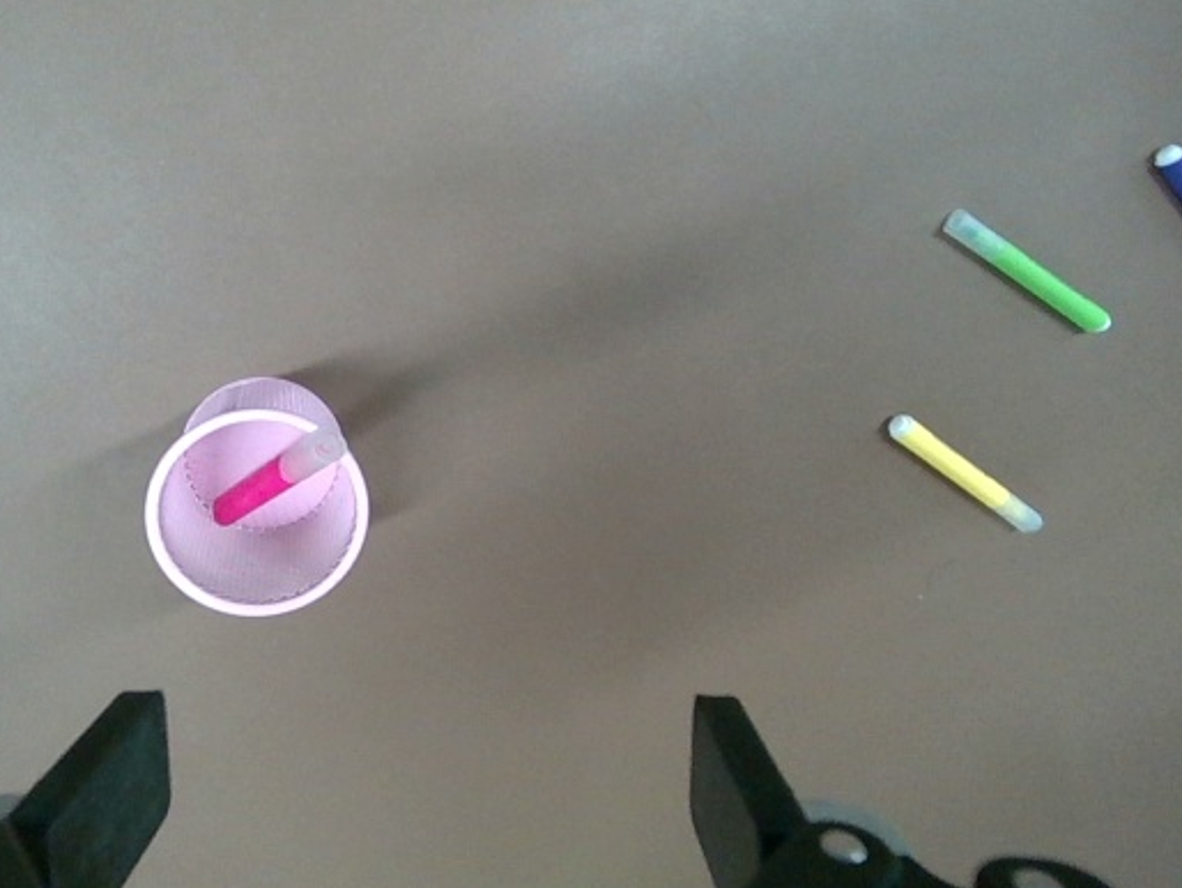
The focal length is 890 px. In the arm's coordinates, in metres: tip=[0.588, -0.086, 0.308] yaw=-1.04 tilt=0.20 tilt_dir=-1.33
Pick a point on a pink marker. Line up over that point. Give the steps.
Pink marker: at (313, 452)
Going straight down, the gripper lands at: (361, 479)
Gap right in the image ≈ -0.019 m
Gap up in the image ≈ 0.015 m
Image right, in the arm's axes = (cos(yaw), sin(yaw)) = (cos(-1.04), sin(-1.04)) = (0.506, -0.862)
Image up, in the arm's axes = (-sin(yaw), cos(yaw)) = (0.862, 0.506)
Move = gap right × image right + gap up × image up = -0.019 × (0.506, -0.862) + 0.015 × (0.862, 0.506) = (0.003, 0.024) m
New position = tip + move = (0.588, -0.086) + (0.003, 0.024) = (0.591, -0.062) m
Length of the move = √(0.003² + 0.024²) = 0.024 m
Lined up to begin with (within 0.02 m)? 0.024 ≥ 0.02, so no
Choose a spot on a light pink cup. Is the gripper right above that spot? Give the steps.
Light pink cup: at (274, 562)
Going straight down, the gripper lands at: (361, 479)
Gap right in the image ≈ -0.041 m
Gap up in the image ≈ -0.049 m
Image right, in the arm's axes = (cos(yaw), sin(yaw)) = (cos(-1.04), sin(-1.04)) = (0.506, -0.862)
Image up, in the arm's axes = (-sin(yaw), cos(yaw)) = (0.862, 0.506)
Move = gap right × image right + gap up × image up = -0.041 × (0.506, -0.862) + (-0.049) × (0.862, 0.506) = (-0.063, 0.011) m
New position = tip + move = (0.588, -0.086) + (-0.063, 0.011) = (0.525, -0.075) m
Length of the move = √((-0.063)² + 0.011²) = 0.064 m
Lined up (within 0.02 m)? 0.064 ≥ 0.02, so no
